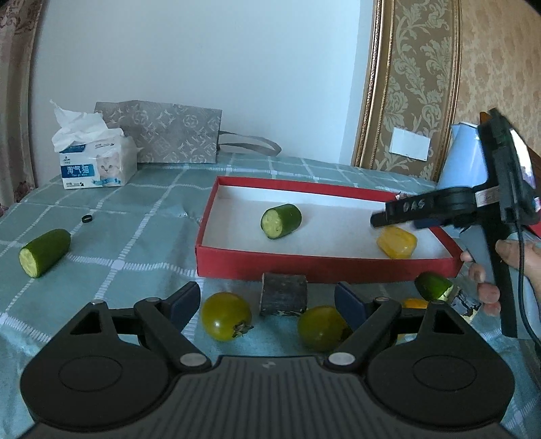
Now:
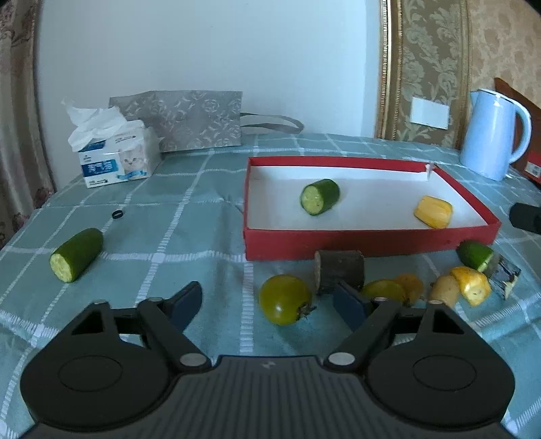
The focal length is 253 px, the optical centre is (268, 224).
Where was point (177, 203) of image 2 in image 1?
[144, 214]
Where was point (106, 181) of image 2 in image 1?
[81, 185]
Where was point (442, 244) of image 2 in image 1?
[399, 275]
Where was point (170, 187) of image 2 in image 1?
[140, 197]
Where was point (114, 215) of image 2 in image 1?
[84, 219]
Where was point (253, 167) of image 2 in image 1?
[221, 186]
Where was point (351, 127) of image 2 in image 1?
[329, 153]
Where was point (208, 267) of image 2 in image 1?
[161, 279]
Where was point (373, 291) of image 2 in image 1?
[316, 315]
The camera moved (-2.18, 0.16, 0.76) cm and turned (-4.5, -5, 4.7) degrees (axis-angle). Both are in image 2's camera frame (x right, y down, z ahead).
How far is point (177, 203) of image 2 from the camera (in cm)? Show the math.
Same point in image 1: (144, 214)
Lens distortion: too large to triangulate
Depth by eye ≈ 31.0 cm
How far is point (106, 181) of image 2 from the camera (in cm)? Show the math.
Same point in image 1: (81, 185)
Lens distortion: too large to triangulate
Depth by eye ≈ 36.9 cm
